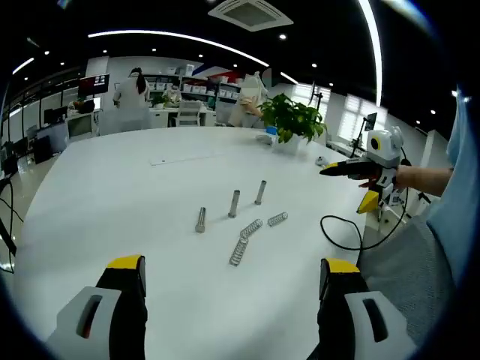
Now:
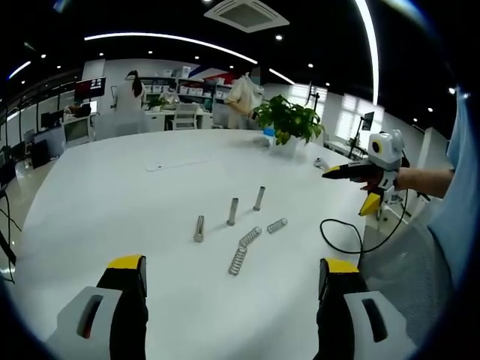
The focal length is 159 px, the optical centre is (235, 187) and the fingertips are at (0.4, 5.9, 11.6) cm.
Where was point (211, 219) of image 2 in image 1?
[213, 211]
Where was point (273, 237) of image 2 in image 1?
[273, 230]
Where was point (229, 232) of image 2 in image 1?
[230, 224]
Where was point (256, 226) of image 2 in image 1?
[257, 219]
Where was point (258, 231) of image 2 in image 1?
[259, 223]
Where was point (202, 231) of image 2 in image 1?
[204, 222]
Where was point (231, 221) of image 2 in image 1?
[232, 214]
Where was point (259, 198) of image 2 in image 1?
[261, 192]
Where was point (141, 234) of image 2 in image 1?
[142, 226]
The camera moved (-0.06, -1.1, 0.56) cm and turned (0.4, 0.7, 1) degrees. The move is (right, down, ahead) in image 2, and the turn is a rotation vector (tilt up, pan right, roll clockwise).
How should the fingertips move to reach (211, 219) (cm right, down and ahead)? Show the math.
In image 1: (213, 211)
Lens distortion: small
With the camera's turn undone = (213, 211) rotated by (-0.4, -0.7, -1) degrees = (211, 213)
Shift in y = 213 - 219 = -6 px, too small to triangulate
Depth by eye ~ 30.6 cm
Right of the camera ~ -4.8 cm
Down from the camera ~ 6.4 cm
From the fingertips = (right, down, depth) - fingertips = (-4.8, 6.4, 30.6) - (0.4, 5.9, 11.6) = (-5.2, 0.5, 19.0) cm
Would the fingertips close on that exact spot? no
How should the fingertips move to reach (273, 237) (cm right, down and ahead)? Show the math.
In image 1: (273, 230)
Lens distortion: small
With the camera's turn undone = (273, 230) rotated by (-0.4, -0.7, -1) degrees = (272, 230)
Shift in y = 230 - 237 = -7 px, too small to triangulate
Depth by eye ~ 28.8 cm
Right of the camera ~ 7.2 cm
Down from the camera ~ 9.6 cm
From the fingertips = (right, down, depth) - fingertips = (7.2, 9.6, 28.8) - (0.4, 5.9, 11.6) = (6.8, 3.7, 17.2) cm
Would the fingertips close on that exact spot? no
